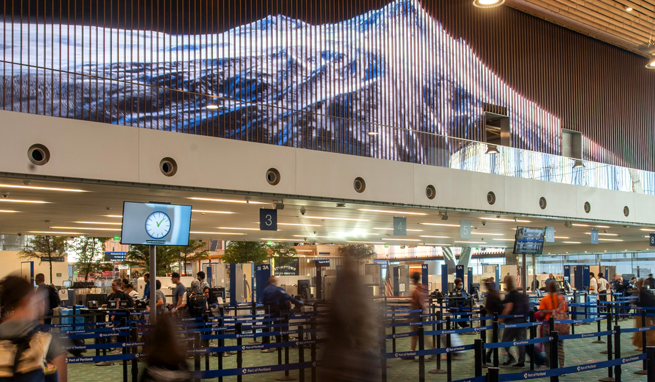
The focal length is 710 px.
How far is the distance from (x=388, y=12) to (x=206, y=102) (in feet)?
21.3

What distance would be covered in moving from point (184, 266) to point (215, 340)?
2760 centimetres

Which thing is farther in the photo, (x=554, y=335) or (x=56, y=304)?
(x=56, y=304)

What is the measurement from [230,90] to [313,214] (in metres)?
5.25

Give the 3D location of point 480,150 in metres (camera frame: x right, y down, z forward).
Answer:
(4.20, -1.11, 19.02)

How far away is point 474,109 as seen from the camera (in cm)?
2004

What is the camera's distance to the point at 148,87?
13.6m

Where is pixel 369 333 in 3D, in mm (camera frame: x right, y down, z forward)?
(170, 566, 2807)

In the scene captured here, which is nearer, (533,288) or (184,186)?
(184,186)

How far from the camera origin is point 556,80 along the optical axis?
74.3 ft

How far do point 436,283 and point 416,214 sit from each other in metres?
7.29

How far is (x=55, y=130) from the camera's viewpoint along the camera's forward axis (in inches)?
473

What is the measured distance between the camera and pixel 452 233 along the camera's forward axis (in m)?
28.6

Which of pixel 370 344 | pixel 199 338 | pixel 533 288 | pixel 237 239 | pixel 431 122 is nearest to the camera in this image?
pixel 370 344

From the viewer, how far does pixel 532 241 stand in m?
17.0

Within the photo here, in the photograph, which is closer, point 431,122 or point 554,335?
point 554,335

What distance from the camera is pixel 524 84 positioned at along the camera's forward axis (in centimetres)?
2164

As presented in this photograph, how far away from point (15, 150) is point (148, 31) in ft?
12.7

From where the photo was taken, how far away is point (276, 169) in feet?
48.4

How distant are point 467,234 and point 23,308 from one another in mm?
17433

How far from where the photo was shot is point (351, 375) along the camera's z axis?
2681 mm

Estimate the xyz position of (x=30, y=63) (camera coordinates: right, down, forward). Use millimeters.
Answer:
(-5009, -2168, 12515)

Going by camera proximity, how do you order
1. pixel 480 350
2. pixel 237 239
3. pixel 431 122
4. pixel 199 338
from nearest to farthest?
1. pixel 480 350
2. pixel 199 338
3. pixel 431 122
4. pixel 237 239
